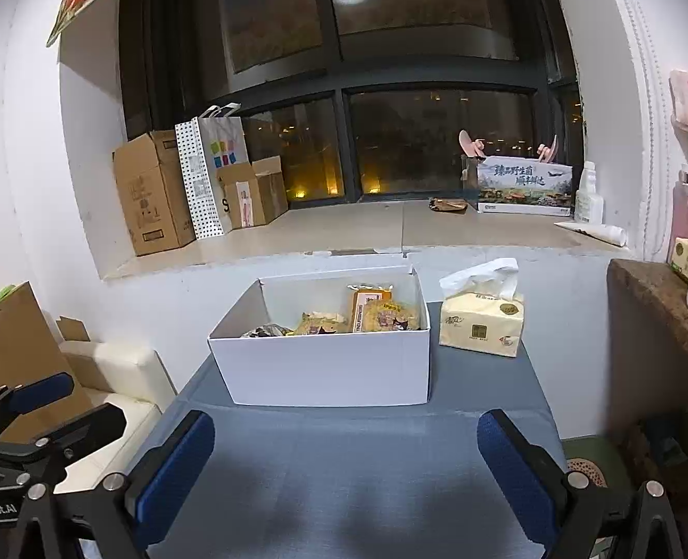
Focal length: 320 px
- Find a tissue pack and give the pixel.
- (482, 326)
